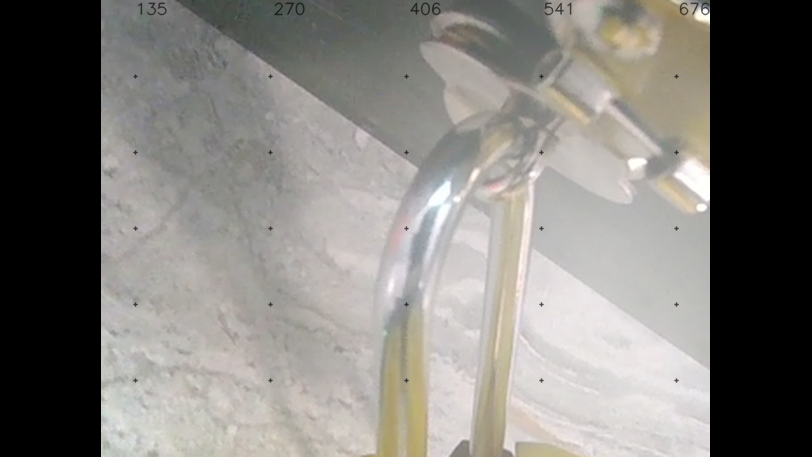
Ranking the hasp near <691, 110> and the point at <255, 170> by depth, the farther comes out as the point at <255, 170>.
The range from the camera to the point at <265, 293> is 10.9 cm.
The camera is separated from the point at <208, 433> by 10.7 cm.
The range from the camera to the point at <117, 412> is 10.2 cm.
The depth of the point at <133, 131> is 10.1 cm.
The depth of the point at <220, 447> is 10.8 cm.
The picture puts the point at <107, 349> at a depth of 10.1 cm.
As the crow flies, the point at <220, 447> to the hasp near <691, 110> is 8.8 cm.
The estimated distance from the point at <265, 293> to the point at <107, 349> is 2.4 cm.
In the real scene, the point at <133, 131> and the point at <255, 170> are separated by 1.8 cm, point to point.
